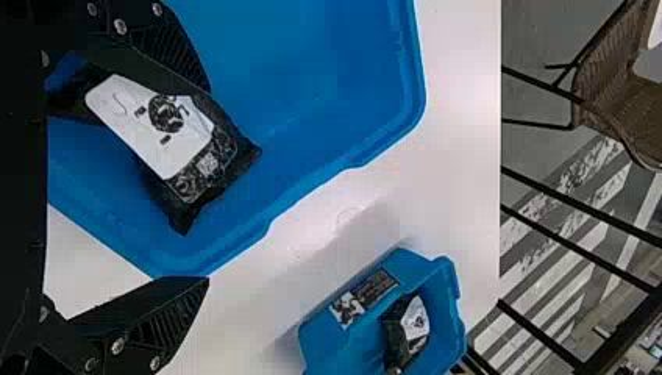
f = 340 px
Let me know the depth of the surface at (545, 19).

around 164.3 cm

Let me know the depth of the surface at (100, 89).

around 16.8 cm

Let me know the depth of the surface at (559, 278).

around 396.2 cm

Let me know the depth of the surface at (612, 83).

around 143.9 cm

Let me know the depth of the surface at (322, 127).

around 28.7 cm

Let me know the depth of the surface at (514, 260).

around 290.3 cm

